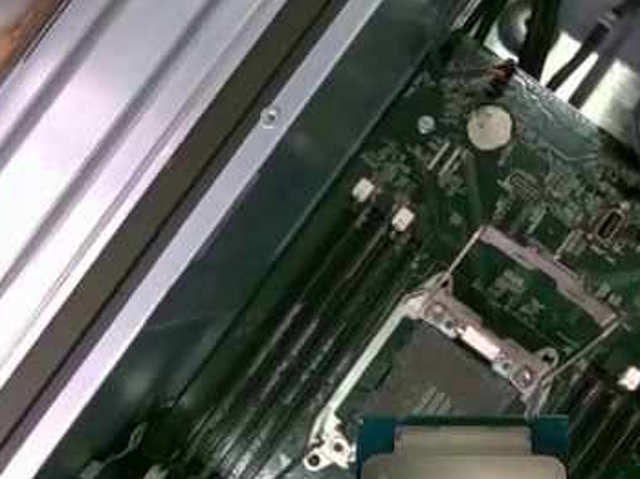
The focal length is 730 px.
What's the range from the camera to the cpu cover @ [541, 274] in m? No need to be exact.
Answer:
0.31 metres
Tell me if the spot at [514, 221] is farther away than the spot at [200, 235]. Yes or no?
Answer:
Yes
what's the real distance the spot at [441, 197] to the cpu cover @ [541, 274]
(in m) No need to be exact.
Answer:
0.06 metres
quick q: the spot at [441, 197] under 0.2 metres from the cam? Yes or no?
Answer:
No
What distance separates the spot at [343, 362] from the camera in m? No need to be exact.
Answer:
0.32 metres
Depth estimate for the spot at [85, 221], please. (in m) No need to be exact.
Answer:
0.37 metres
